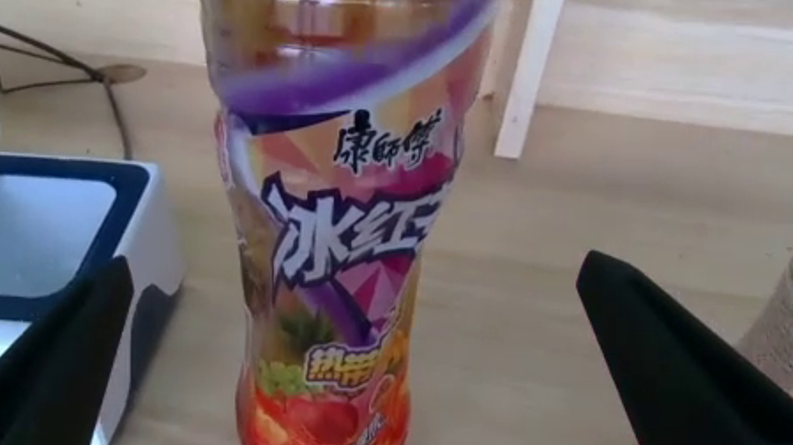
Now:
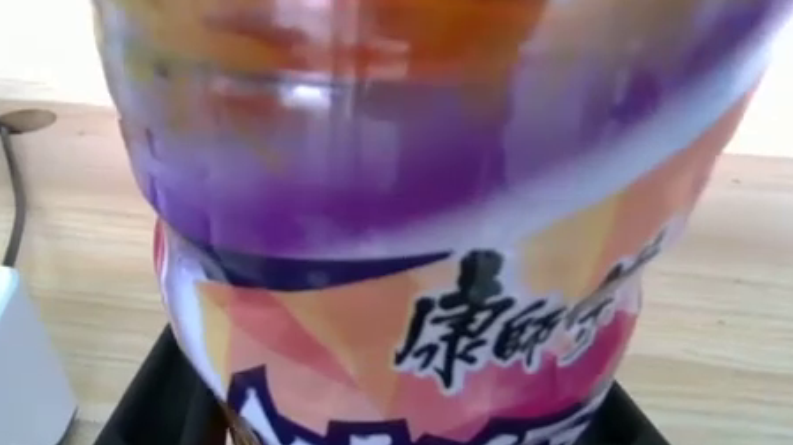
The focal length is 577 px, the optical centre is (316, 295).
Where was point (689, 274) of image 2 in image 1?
[663, 220]
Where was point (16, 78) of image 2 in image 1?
[115, 37]
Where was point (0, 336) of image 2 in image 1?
[151, 207]
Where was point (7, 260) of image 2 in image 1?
hidden
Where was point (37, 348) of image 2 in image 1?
[168, 224]
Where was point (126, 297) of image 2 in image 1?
[212, 210]
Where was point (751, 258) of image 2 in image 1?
[718, 211]
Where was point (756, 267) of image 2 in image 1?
[721, 218]
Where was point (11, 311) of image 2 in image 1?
[157, 193]
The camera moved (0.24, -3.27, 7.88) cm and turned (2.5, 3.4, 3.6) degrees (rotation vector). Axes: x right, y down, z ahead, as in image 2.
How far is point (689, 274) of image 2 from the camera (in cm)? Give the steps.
Match in image 1: (663, 220)
Lens distortion: small
Without the rotation = (663, 220) rotated by (-2.5, -3.4, -3.6) degrees = (612, 228)
Parallax in x = 612 - 689 = -77 px
Pixels from centre = 612 - 316 = 296 px
Depth = (focal length * move right - pixels from centre * move ahead) / parallax = (577 * 0.24 - 296 * 7.88) / (-77) = (138.48 - 2332.48) / (-77) = -2194 / (-77) = 28.5 cm
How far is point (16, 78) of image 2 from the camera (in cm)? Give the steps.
Match in image 1: (115, 37)
Lens distortion: small
Without the rotation = (115, 37) rotated by (-2.5, -3.4, -3.6) degrees = (65, 75)
Parallax in x = 65 - 16 = 49 px
Pixels from centre = 65 - 316 = -251 px
Depth = (focal length * move right - pixels from centre * move ahead) / parallax = (577 * 0.24 - (-251) * 7.88) / 49 = (138.48 - (-1977.88)) / 49 = 2116.36 / 49 = 43.2 cm
